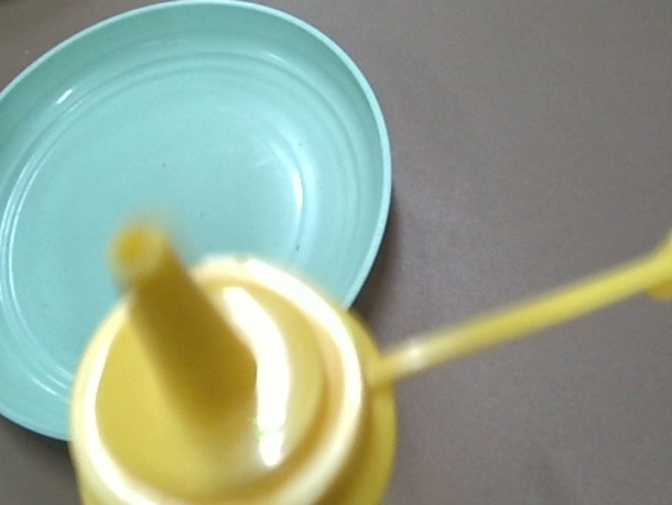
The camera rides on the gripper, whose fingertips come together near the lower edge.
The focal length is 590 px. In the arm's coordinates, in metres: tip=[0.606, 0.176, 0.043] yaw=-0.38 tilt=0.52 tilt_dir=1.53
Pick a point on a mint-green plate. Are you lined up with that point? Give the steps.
Mint-green plate: at (212, 117)
Where the gripper would land: (316, 491)
Error right in the picture ≈ -0.046 m
Error up in the picture ≈ 0.161 m
Picture right, in the arm's axes = (cos(yaw), sin(yaw)) = (cos(-0.38), sin(-0.38)) = (0.929, -0.371)
Picture up, in the arm's axes = (-sin(yaw), cos(yaw)) = (0.371, 0.929)
Move = error right * picture right + error up * picture up = -0.046 * (0.929, -0.371) + 0.161 * (0.371, 0.929) = (0.017, 0.167) m
Target = tip + move = (0.606, 0.176) + (0.017, 0.167) = (0.623, 0.343) m
Distance to move = sqrt(0.017^2 + 0.167^2) = 0.168 m
Lined up (within 0.02 m)? 0.168 >= 0.02, so no
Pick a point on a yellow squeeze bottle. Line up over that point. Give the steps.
Yellow squeeze bottle: at (234, 408)
Where the gripper would land: (316, 491)
Error right in the picture ≈ 0.008 m, ignoring height (the point only appears left of the landing spot because of the viewpoint)
Error up in the picture ≈ 0.012 m
Picture right, in the arm's axes = (cos(yaw), sin(yaw)) = (cos(-0.38), sin(-0.38)) = (0.929, -0.371)
Picture up, in the arm's axes = (-sin(yaw), cos(yaw)) = (0.371, 0.929)
Move = error right * picture right + error up * picture up = 0.008 * (0.929, -0.371) + 0.012 * (0.371, 0.929) = (0.012, 0.008) m
Target = tip + move = (0.606, 0.176) + (0.012, 0.008) = (0.618, 0.184) m
Distance to move = sqrt(0.012^2 + 0.008^2) = 0.014 m
Lined up before the move (within 0.02 m)? 0.014 < 0.02, so yes
